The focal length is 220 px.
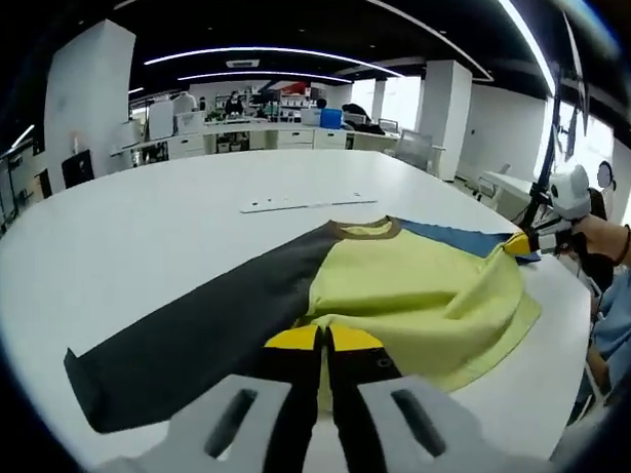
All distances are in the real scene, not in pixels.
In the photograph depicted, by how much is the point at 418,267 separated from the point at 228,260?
0.249 meters

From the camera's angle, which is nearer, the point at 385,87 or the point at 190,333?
the point at 190,333

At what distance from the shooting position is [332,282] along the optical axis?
0.232m

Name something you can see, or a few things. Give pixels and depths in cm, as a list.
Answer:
- white table (136,240): 27.4 cm
- thin white strip (306,203): 42.3 cm

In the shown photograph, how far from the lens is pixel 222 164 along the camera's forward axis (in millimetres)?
677

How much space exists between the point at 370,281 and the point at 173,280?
0.234m

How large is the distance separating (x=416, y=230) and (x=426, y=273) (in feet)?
0.397

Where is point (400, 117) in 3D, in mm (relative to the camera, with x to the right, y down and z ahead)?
(2106, -2971, 4522)

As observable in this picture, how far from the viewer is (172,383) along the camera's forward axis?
115 millimetres

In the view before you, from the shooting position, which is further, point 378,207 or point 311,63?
point 311,63

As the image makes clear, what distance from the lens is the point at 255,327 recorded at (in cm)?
17.3

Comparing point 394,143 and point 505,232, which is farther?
point 394,143

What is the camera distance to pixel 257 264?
0.256 m

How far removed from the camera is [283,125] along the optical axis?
2382 mm

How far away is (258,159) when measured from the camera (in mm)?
740

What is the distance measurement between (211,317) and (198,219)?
0.226 metres

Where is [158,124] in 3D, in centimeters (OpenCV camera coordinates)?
(-151.4, -106.7, 146.3)

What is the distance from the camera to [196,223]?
33.3 cm
